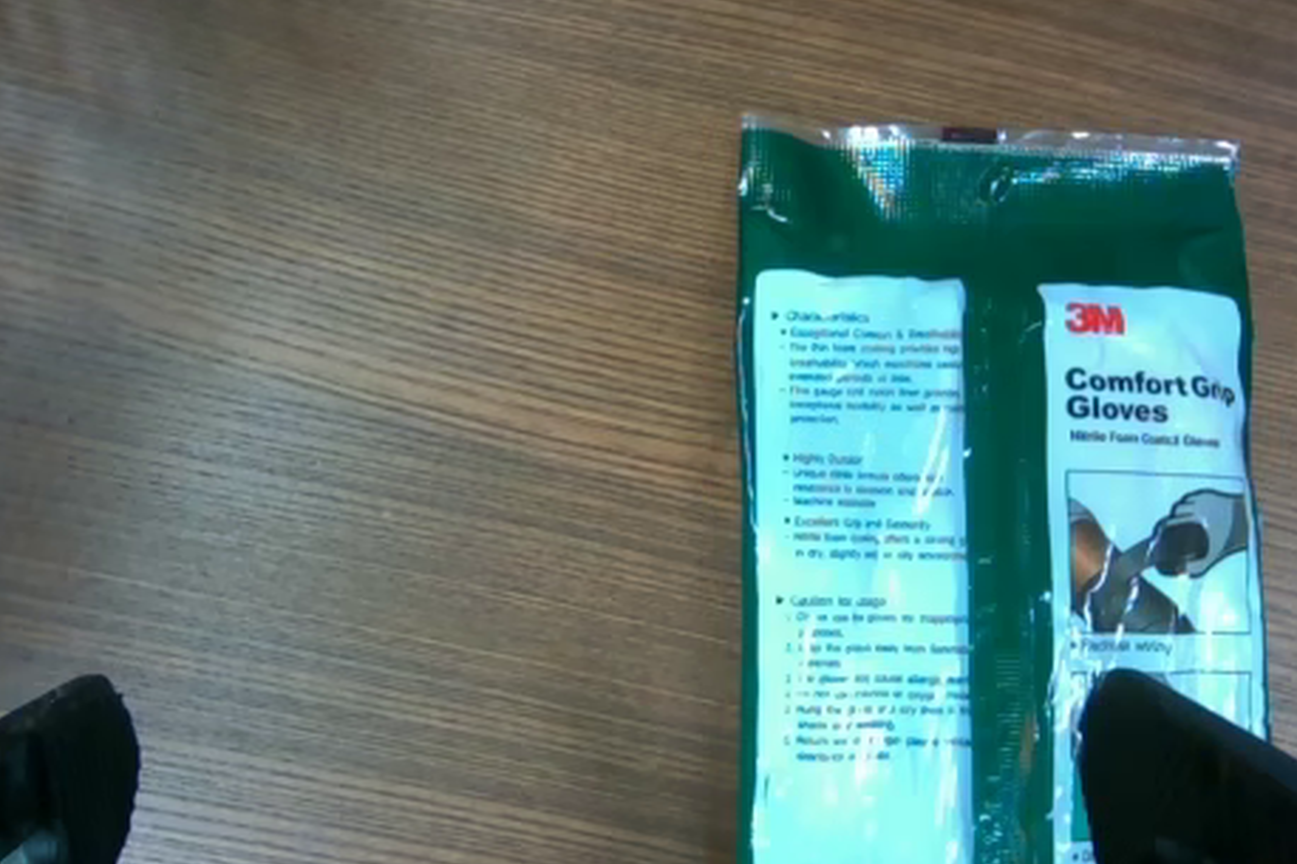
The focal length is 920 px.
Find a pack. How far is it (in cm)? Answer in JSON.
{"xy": [998, 318], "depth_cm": 23.3}
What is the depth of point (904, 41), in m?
0.251
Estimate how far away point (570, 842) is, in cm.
22.2
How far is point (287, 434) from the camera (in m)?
0.230
